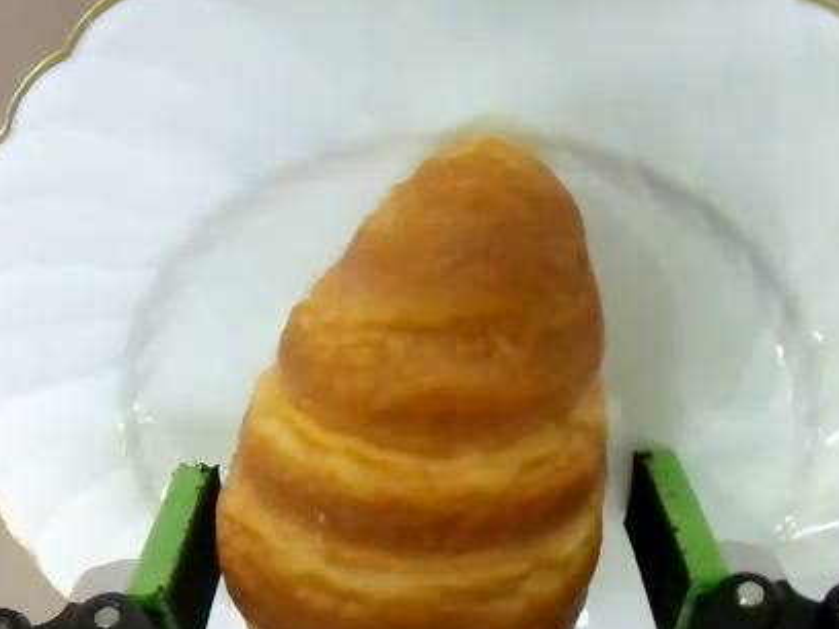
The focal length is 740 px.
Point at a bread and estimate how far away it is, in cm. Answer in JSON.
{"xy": [432, 383], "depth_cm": 10.2}
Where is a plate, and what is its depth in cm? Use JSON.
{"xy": [759, 136], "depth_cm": 10.2}
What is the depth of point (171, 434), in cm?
14.8
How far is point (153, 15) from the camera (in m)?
0.10
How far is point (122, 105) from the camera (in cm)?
11.3
